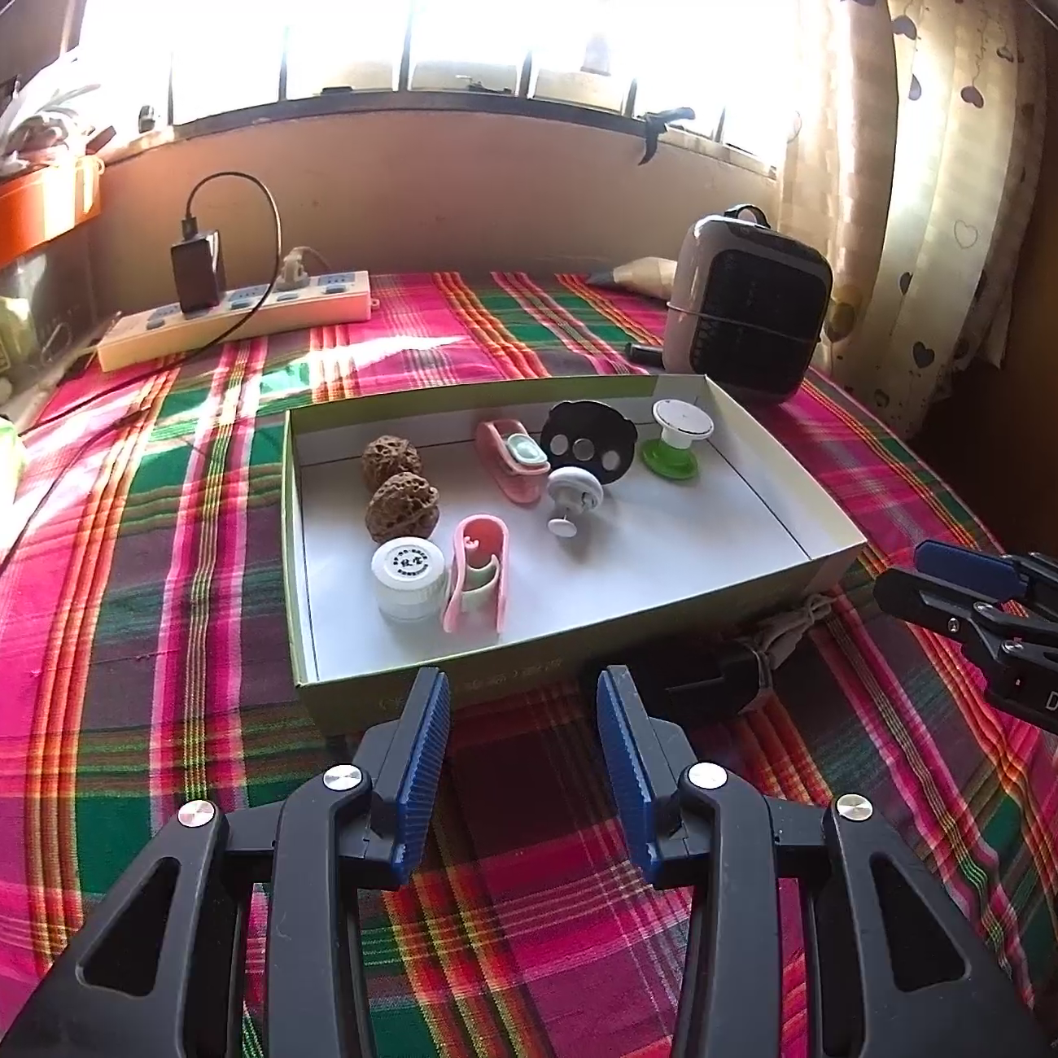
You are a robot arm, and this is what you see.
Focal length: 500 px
Say which is more distant from the camera: the pink clip at (478, 582) or the power strip.
[A] the power strip
[B] the pink clip

[A]

Estimate the white cap at (409, 570)'s real width, not how big it looks in the image. (in cm)

2.5 centimeters

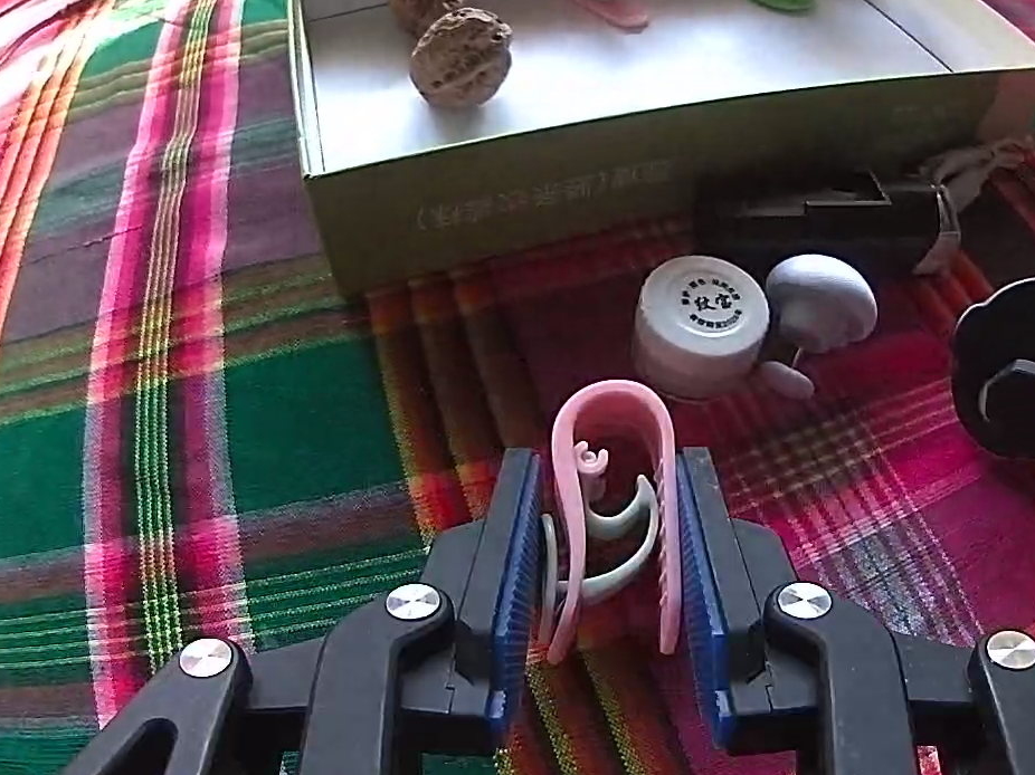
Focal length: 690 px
Say which is more distant from the camera: the green box at (898, 87) or the white cap at (705, 314).
[A] the white cap
[B] the green box

[B]

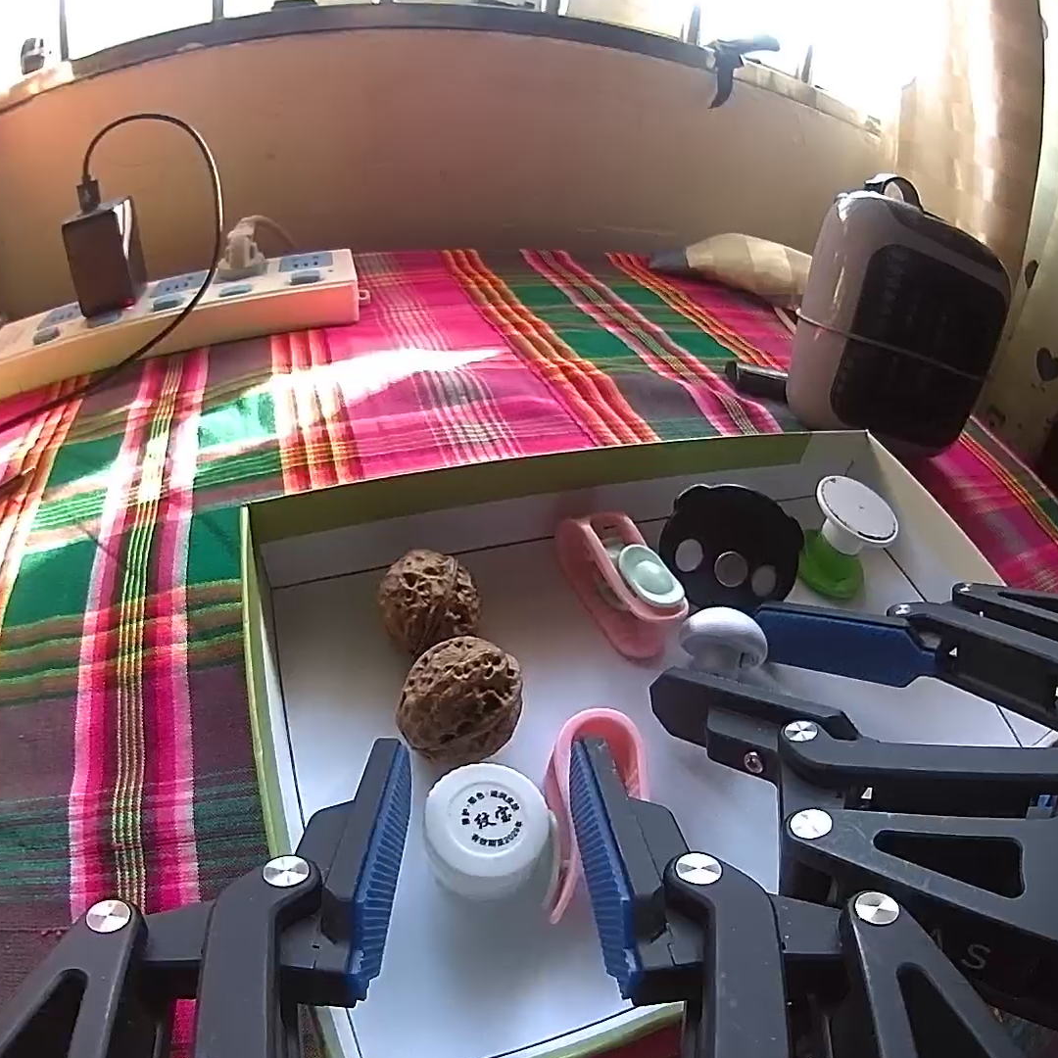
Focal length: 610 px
Say which is more distant from the camera: the pink clip at (593, 543) or the box.
[A] the box
[B] the pink clip

[B]

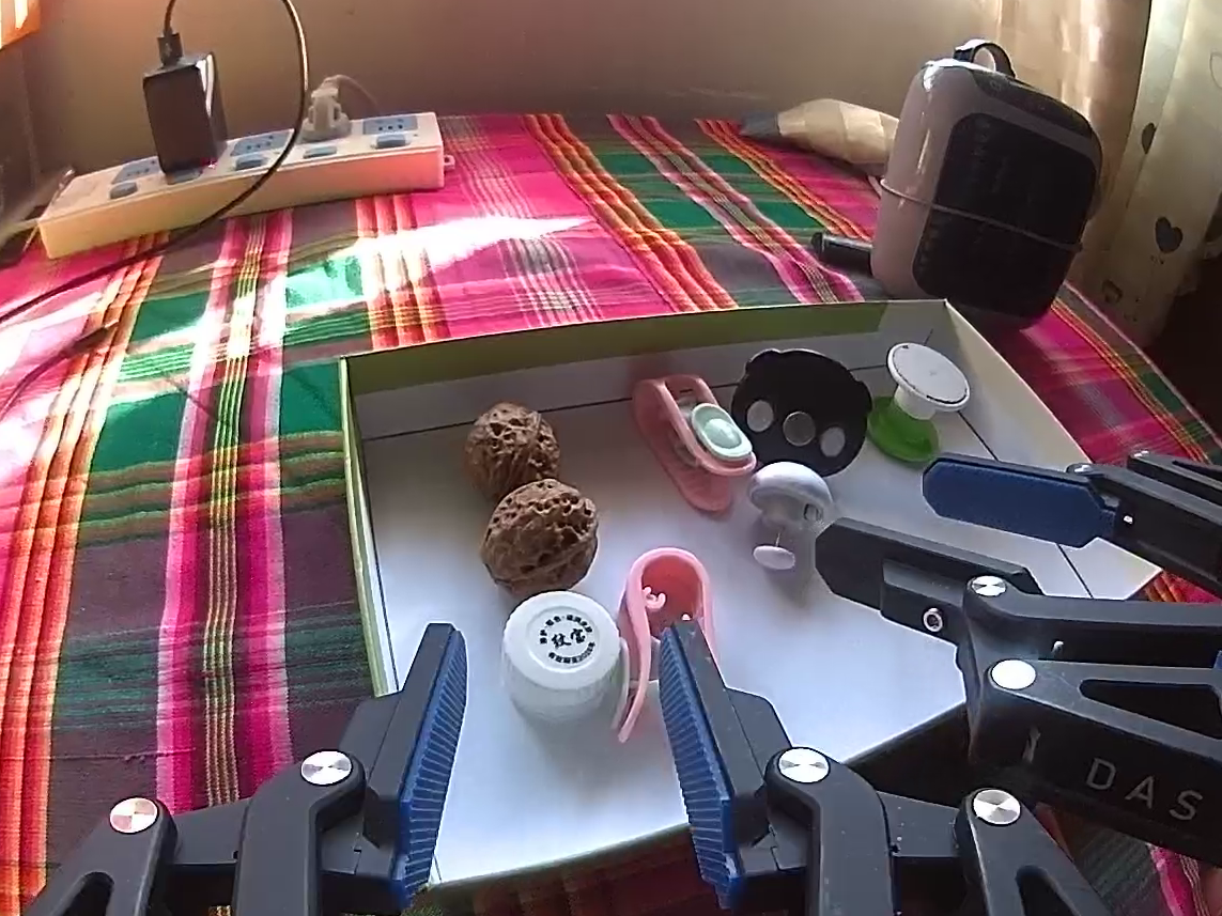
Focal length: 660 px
Say which is more distant from the camera: the white bottle cap at (561, 651) or the power strip.
[A] the power strip
[B] the white bottle cap

[A]

